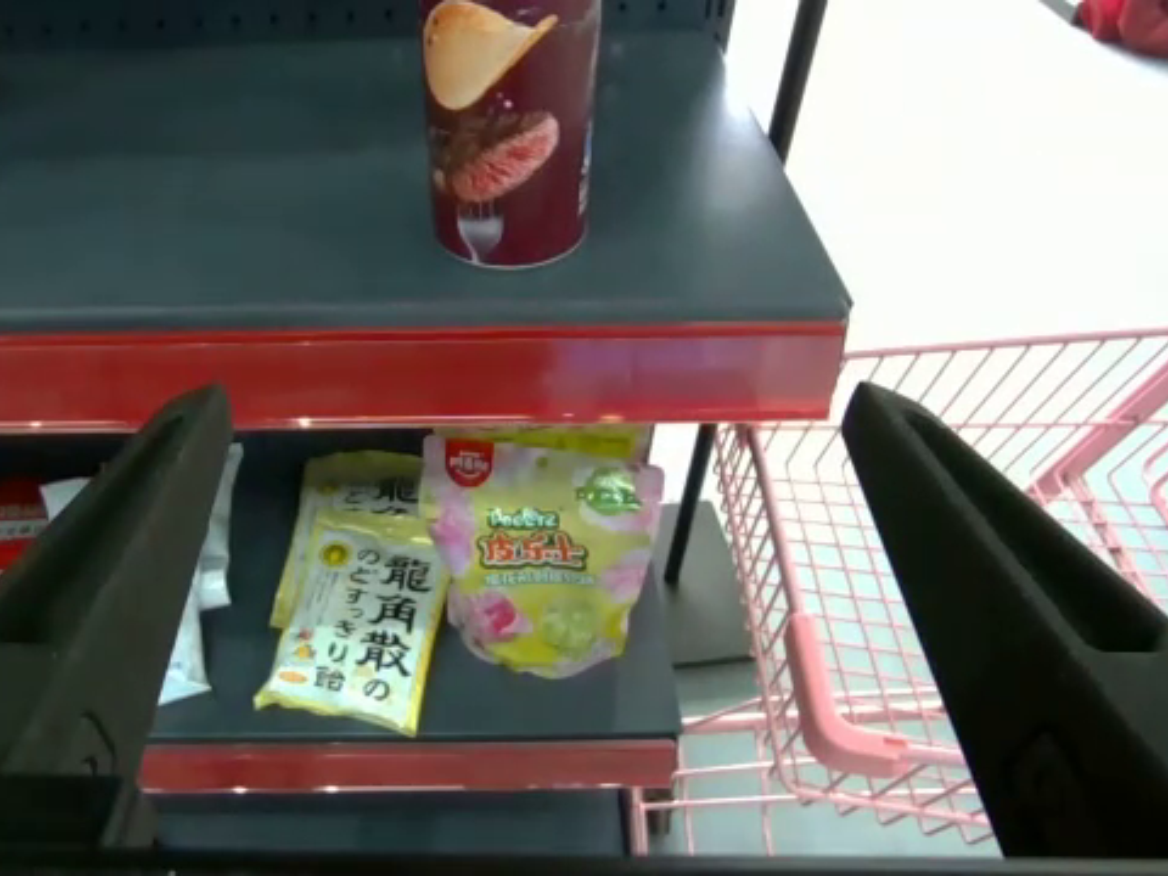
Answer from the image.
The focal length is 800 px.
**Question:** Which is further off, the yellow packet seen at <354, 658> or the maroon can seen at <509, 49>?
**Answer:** yellow packet

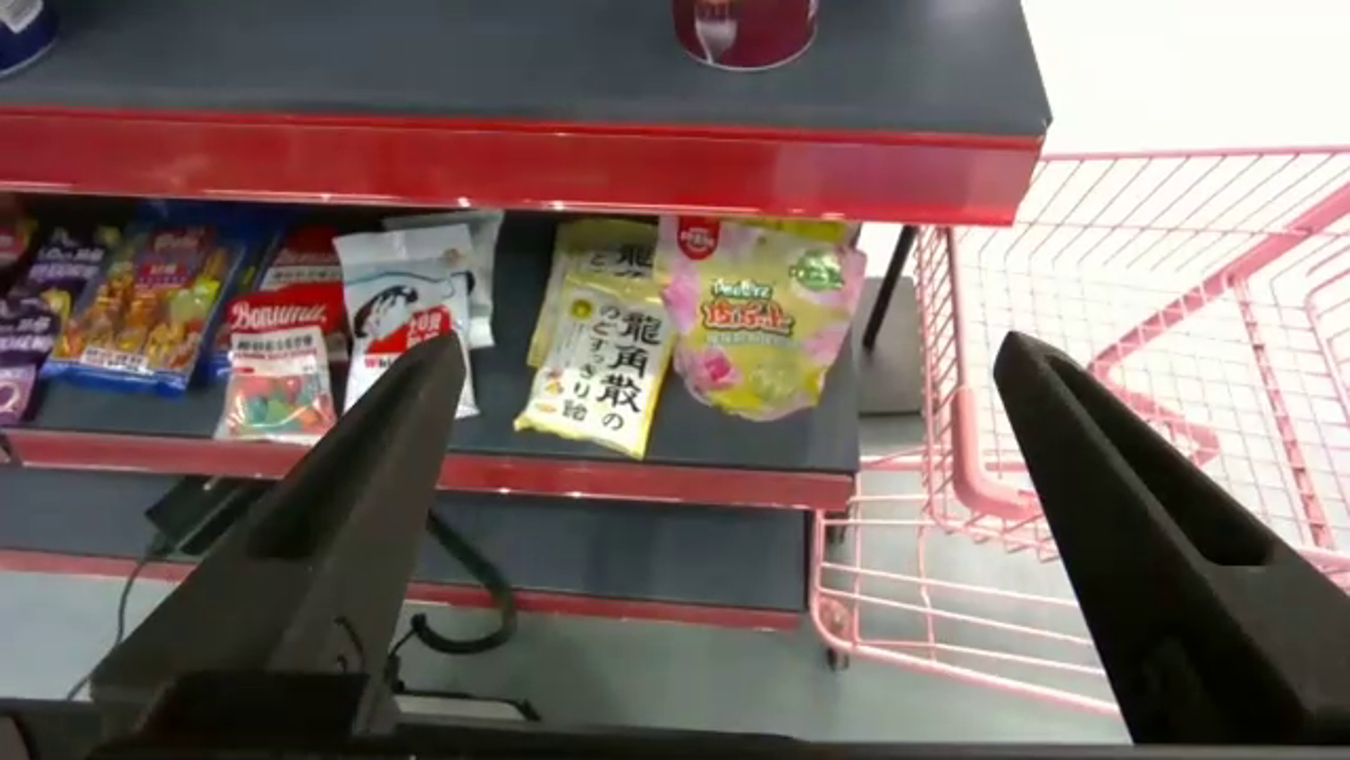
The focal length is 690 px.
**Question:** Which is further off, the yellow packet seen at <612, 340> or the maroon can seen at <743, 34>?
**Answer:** yellow packet

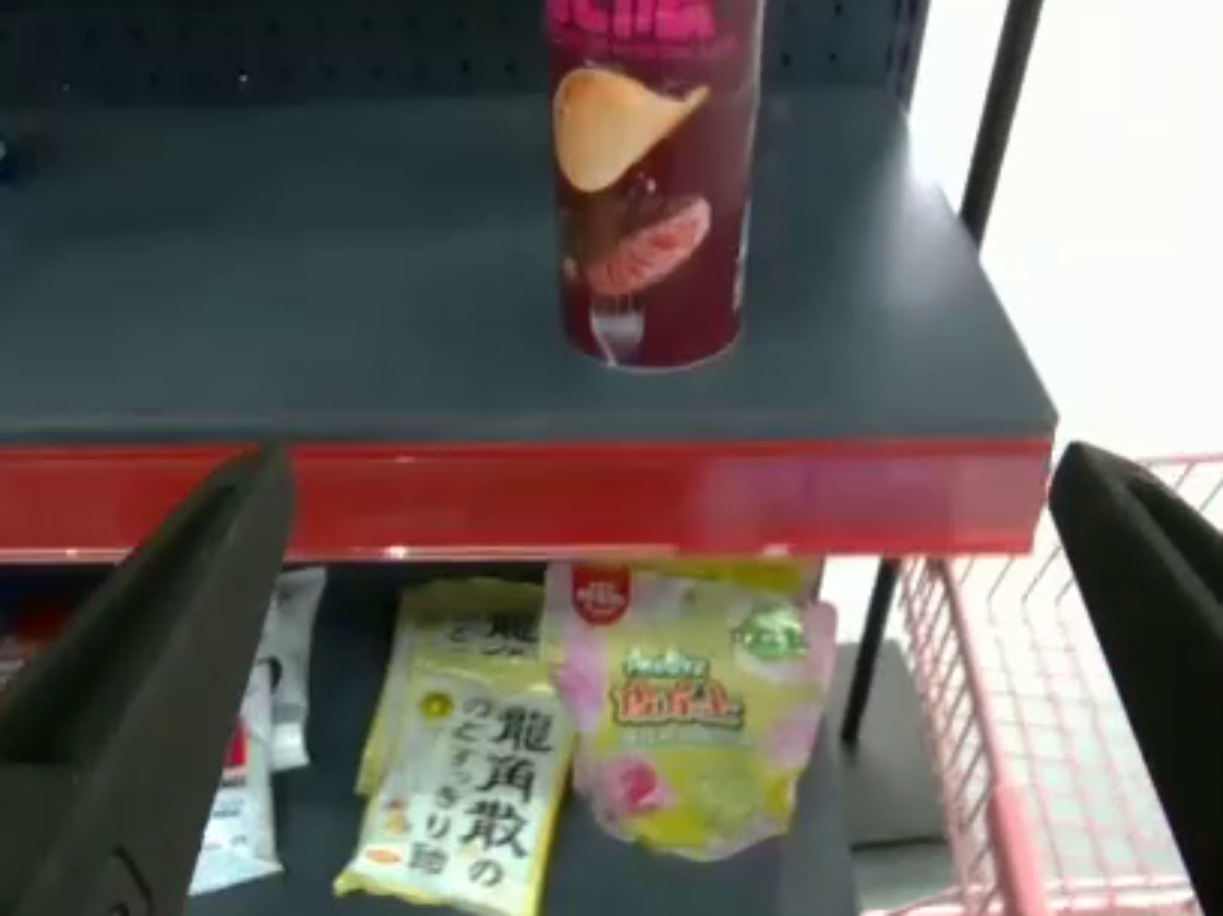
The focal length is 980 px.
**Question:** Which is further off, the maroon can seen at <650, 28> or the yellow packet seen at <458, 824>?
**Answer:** yellow packet

